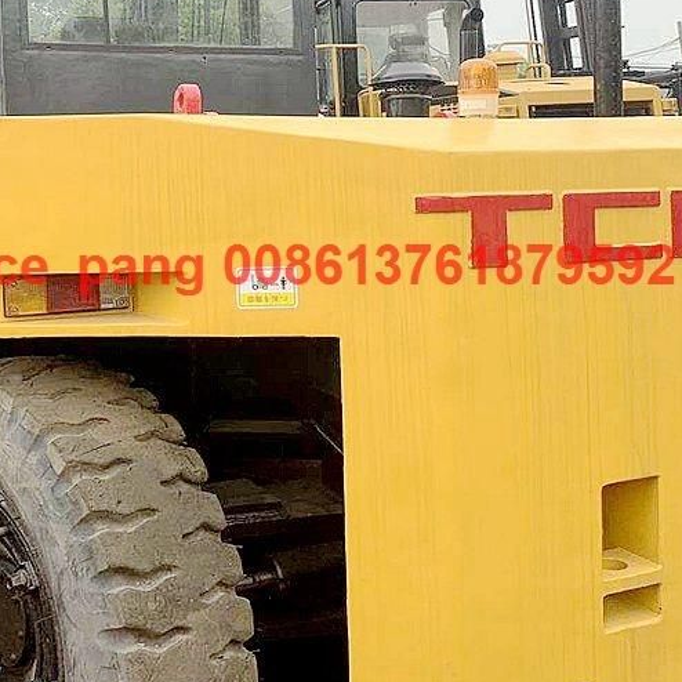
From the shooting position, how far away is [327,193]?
2452mm

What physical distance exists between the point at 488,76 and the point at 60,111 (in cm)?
171

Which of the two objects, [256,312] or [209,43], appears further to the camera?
[209,43]

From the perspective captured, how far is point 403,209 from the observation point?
2.42 metres

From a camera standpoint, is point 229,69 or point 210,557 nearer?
point 210,557

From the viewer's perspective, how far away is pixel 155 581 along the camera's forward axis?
244 centimetres

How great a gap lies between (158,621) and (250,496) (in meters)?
0.90

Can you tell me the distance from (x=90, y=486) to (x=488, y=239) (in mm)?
912

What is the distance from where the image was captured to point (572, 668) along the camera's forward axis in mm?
2561

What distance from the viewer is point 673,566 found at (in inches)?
104

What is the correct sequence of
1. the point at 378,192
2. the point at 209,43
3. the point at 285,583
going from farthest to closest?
the point at 209,43 → the point at 285,583 → the point at 378,192

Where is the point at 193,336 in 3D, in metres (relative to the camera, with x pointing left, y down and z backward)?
(0.30, -0.01, -2.54)

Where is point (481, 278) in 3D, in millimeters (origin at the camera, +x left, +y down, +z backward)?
(-271, -122, -2451)

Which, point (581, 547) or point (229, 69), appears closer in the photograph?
point (581, 547)

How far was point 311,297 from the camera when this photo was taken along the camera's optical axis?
247 cm

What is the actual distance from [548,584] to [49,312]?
1165mm

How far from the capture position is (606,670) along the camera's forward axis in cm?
260

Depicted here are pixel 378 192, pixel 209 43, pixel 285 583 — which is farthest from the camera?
pixel 209 43

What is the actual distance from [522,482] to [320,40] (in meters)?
4.90

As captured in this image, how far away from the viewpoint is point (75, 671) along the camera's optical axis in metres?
2.52

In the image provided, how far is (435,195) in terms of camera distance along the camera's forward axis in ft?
7.92

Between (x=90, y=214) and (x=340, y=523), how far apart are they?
122 centimetres

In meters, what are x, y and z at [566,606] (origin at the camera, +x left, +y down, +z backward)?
(-0.45, 0.53, -2.55)
